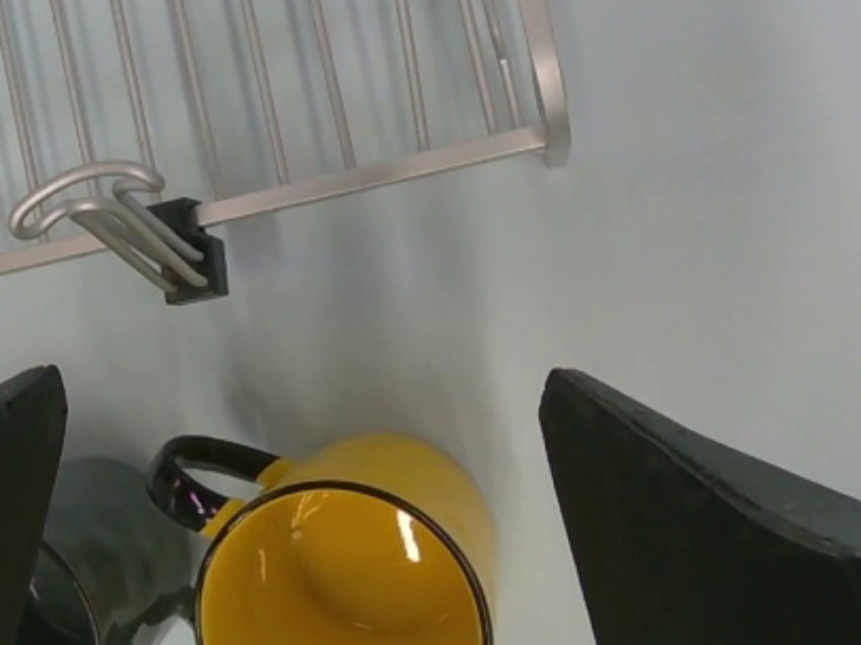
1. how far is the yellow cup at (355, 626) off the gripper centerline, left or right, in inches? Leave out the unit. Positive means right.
0.7
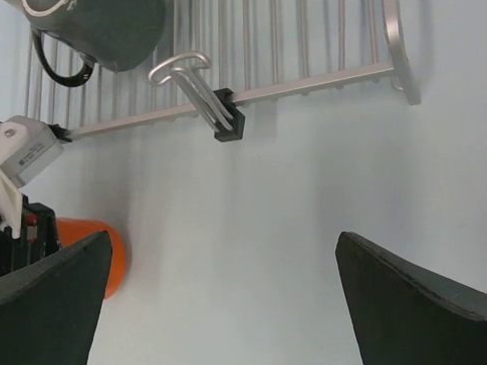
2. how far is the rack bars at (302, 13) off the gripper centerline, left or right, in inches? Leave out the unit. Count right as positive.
2.6
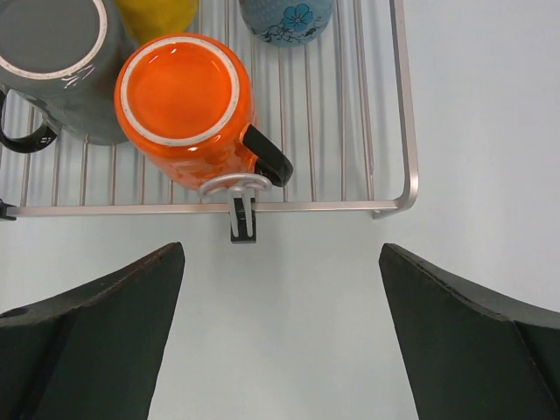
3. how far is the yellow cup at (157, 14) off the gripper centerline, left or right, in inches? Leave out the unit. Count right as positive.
-3.7
